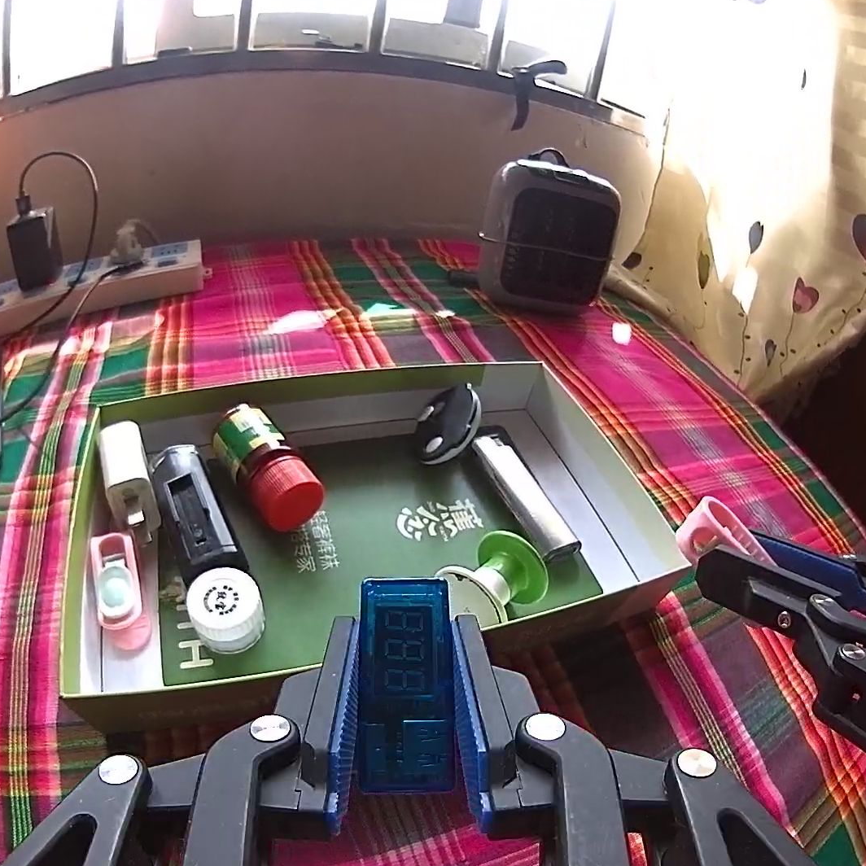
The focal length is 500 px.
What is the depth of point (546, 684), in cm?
18.1
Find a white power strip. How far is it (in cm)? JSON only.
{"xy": [1, 310], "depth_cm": 29.8}
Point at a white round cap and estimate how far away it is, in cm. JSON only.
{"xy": [222, 604], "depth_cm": 16.6}
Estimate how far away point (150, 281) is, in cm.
34.8
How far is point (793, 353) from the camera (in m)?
0.488
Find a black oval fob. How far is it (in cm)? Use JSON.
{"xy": [448, 421], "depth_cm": 24.4}
